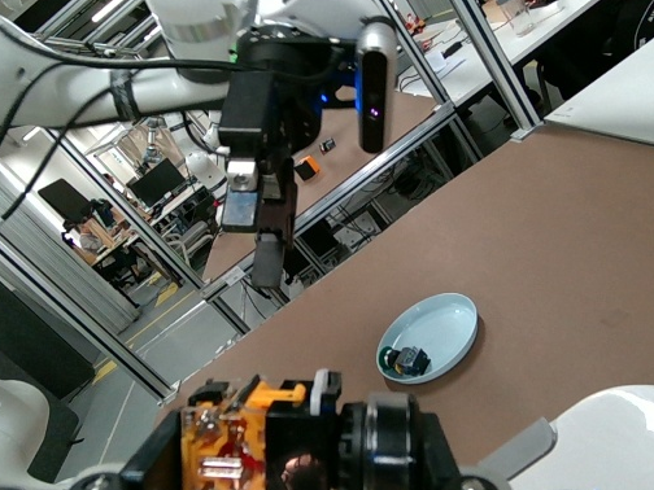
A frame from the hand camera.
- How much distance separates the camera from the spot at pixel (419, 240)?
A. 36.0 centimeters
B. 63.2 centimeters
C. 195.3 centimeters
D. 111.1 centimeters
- D
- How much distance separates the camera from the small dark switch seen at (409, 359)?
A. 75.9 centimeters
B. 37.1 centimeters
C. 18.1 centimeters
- A
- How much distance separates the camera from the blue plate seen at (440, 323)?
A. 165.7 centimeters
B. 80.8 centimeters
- B
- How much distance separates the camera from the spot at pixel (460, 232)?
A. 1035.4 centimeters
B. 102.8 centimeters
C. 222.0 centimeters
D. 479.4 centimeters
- B
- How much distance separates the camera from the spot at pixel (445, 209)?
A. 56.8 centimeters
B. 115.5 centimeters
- B
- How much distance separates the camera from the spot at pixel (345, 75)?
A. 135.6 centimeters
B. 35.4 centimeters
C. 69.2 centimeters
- B
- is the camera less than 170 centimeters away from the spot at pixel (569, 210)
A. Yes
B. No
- A
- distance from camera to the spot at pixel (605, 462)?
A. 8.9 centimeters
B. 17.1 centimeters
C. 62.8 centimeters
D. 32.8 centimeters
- D
